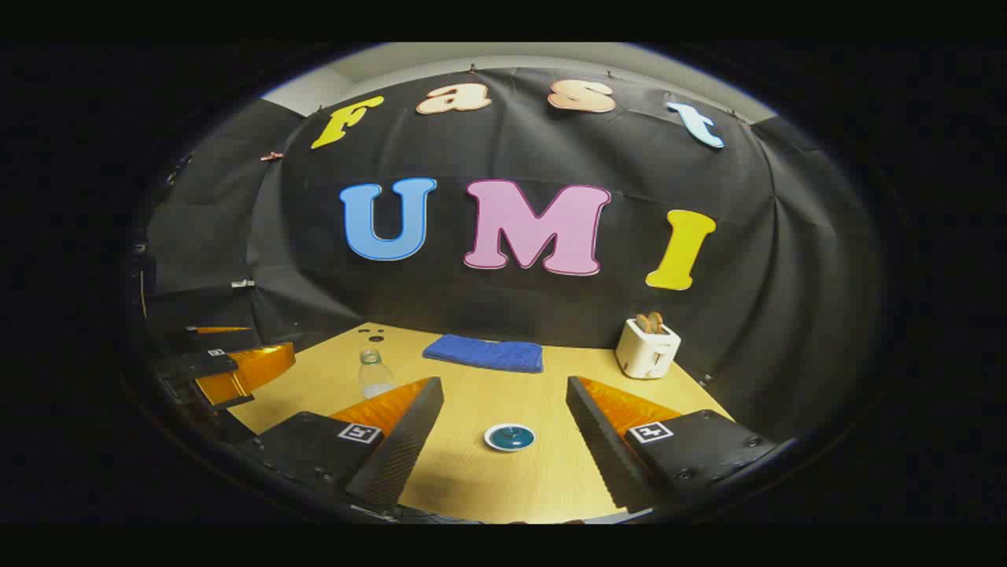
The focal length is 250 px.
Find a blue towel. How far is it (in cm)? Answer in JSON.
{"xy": [515, 357], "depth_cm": 73.9}
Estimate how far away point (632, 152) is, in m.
0.532
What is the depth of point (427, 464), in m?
0.308
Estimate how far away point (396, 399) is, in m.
0.109
